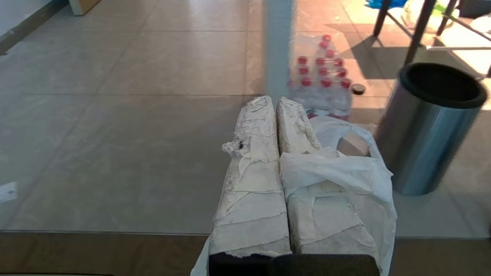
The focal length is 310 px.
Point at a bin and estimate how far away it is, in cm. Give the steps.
Position in the image: (435, 87)
Endpoints: (393, 172), (453, 67)
Apparent size = √((453 − 393)² + (172 − 67)²) = 121 px
Physical size ≈ 32.3 cm
Distance from the camera = focal length × physical size / apparent size = 310 × 32.3 / 121 = 82.8 cm
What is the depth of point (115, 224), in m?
0.831
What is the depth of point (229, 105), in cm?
122.3
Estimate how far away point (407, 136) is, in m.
0.801
